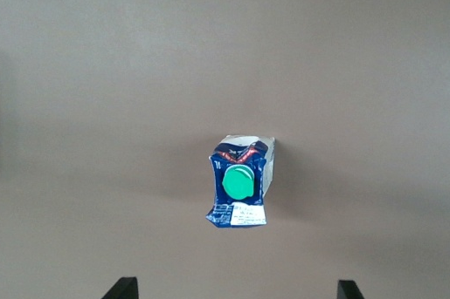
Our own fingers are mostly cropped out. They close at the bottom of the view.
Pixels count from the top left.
Is the green cap at (238, 176) rightward of where the gripper currently is? Answer in JSON.
Answer:
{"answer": false}
What forward advance puts the fingertips level with the green cap at (238, 176), in inches? Answer in JSON.
Answer:
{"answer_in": 6.8}
I'm the arm. In my wrist camera, how far is the green cap at (238, 176) above or below where I'm pointing, in inches? Answer in JSON. Positive means down.
Answer:
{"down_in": -1.1}
